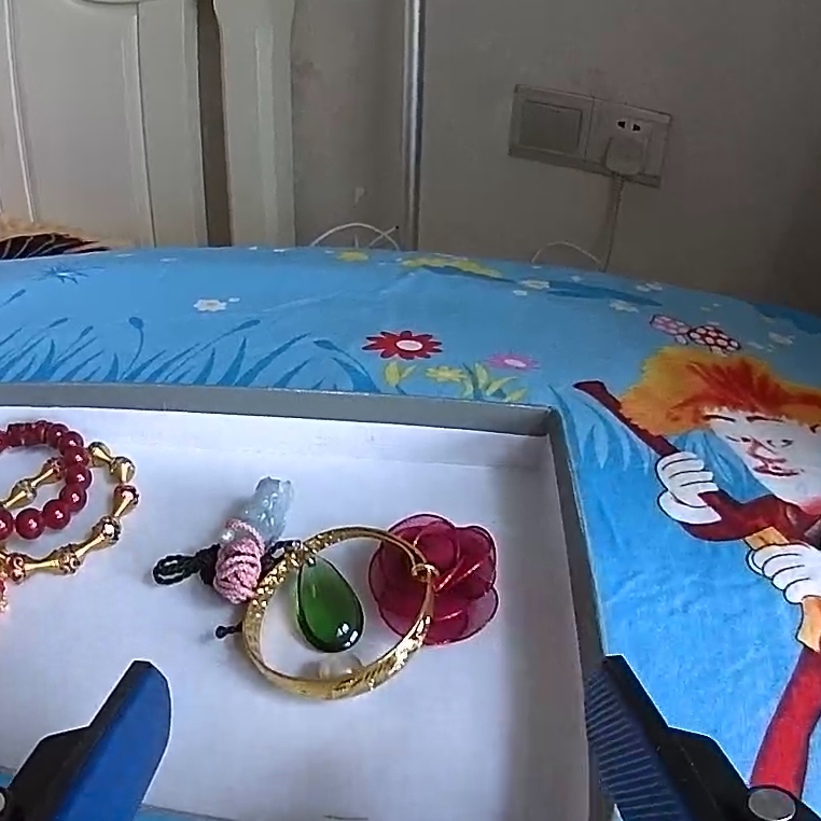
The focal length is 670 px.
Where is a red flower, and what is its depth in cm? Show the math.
Pixel: (395, 343)
Opposite edges: (366, 342), (442, 346)
Size in pixels = √((442 - 366)² + (346 - 342)²) = 76 px
Physical size ≈ 4.3 cm
Distance from the camera = focal length · physical size / size in pixels = 670 · 4.3 / 76 = 37.9 cm
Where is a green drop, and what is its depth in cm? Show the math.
Pixel: (330, 610)
Opposite edges: (301, 566), (349, 648)
Size in pixels = √((349 - 301)² + (648 - 566)²) = 95 px
Physical size ≈ 3.1 cm
Distance from the camera = focal length · physical size / size in pixels = 670 · 3.1 / 95 = 21.9 cm
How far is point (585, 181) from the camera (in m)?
0.67
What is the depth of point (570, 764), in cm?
18.0
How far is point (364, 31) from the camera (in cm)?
63.2
